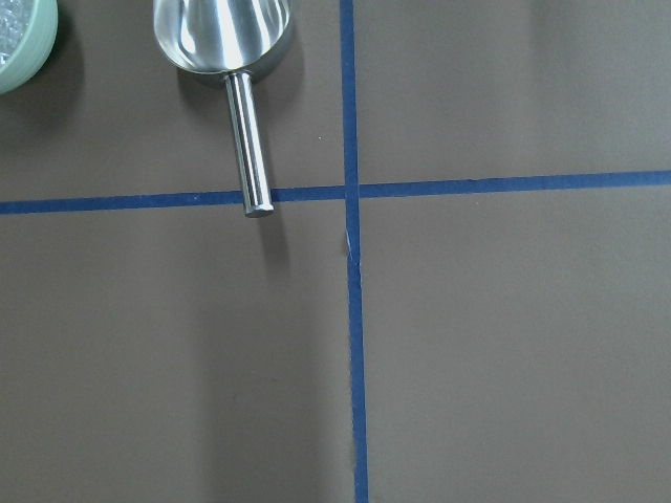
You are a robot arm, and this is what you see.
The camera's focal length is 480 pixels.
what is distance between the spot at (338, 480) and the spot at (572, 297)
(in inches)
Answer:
8.5 inches.
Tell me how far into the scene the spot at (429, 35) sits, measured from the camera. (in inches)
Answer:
13.9 inches.
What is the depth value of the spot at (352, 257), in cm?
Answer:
35.8 centimeters.
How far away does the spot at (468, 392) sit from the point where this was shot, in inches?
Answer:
13.8 inches.
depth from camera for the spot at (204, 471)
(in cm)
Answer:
36.6 centimeters.
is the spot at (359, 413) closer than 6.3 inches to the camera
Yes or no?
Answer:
No.
